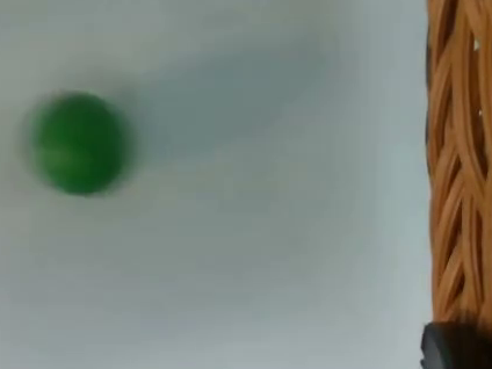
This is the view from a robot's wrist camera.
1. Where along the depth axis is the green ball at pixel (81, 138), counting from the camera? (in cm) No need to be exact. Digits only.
30
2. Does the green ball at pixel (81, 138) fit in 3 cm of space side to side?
No
